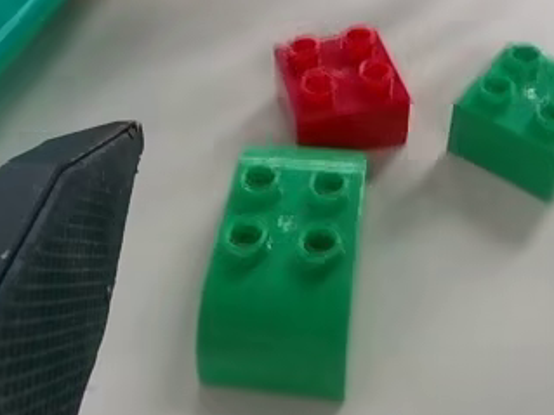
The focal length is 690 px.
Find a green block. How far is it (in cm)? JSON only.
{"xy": [277, 296], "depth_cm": 13.9}
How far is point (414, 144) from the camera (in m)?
0.198
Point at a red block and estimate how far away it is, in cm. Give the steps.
Position in the image: (342, 91)
Edge pixels: (282, 99), (401, 83)
Size in the image = √((401 − 282)² + (99 − 83)²) = 120 px
True size ≈ 3.3 cm
Distance = focal length × true size / size in the image = 690 × 3.3 / 120 = 19.0 cm
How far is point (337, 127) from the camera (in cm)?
18.5
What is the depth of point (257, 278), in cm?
14.2
